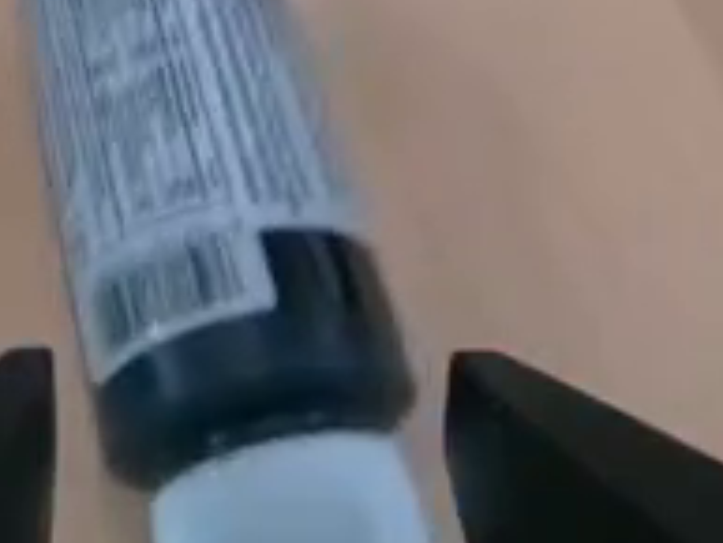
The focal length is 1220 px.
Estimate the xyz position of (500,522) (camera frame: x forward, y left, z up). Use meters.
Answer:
(0.098, -0.010, -0.019)

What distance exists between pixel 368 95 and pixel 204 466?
2.77 inches

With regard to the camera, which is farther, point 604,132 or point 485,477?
point 604,132

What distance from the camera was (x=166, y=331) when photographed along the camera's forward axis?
0.12 metres

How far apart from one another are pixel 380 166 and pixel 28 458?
0.09m

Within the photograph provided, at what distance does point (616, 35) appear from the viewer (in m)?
0.17

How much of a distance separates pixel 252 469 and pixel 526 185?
6.4 cm

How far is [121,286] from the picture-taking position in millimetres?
122

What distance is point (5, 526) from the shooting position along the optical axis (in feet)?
0.27

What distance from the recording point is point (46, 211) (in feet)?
0.53

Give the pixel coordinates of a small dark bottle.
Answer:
[196, 147]

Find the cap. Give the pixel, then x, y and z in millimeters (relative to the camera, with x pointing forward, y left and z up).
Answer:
(290, 541), at (113, 7, -24)

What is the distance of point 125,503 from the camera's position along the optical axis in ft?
0.47

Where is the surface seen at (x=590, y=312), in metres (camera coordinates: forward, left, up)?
(0.155, -0.027, -0.005)

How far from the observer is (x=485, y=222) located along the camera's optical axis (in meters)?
0.16

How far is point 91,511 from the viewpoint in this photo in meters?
0.14
